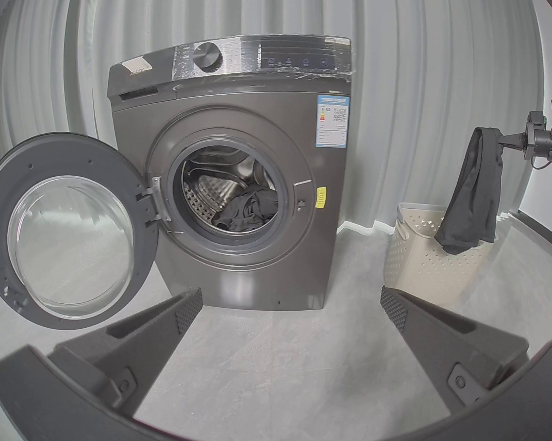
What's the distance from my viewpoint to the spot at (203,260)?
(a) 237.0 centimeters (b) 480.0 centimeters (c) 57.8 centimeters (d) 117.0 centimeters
c
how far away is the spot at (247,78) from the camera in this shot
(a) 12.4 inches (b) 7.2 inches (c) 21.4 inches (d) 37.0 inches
a
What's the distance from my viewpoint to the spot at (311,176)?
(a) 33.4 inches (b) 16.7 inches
b
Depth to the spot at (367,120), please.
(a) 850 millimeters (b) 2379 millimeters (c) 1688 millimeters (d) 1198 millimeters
a
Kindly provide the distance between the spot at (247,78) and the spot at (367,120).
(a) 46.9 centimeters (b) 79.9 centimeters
b
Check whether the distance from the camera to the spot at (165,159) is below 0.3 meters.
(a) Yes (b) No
b
